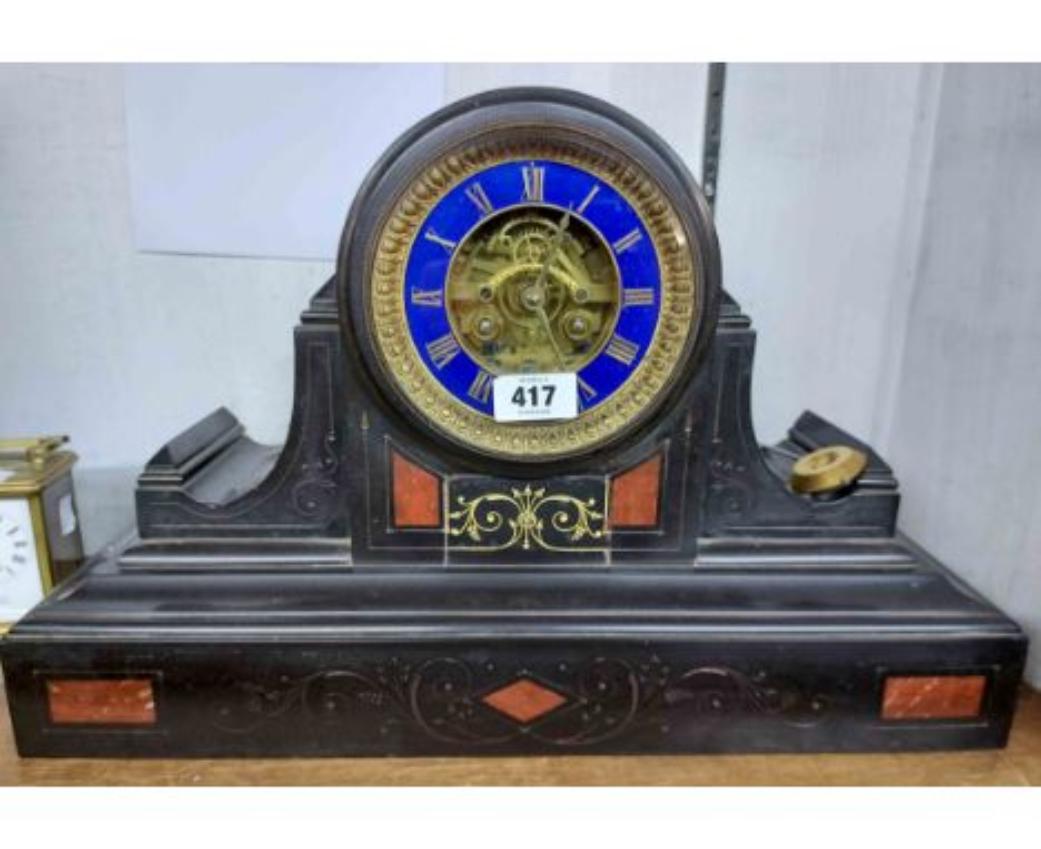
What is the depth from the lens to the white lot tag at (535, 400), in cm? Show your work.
Edge pixels: (492, 399), (579, 395)
Actual span parallel to the image plane ≈ 4.0 cm
Span in the image = √((579 - 492)² + (399 - 395)²) = 87 px
Focal length ≈ 730 px
Distance = focal length · actual span / span in the image = 730 · 4.0 / 87 = 33.6 cm
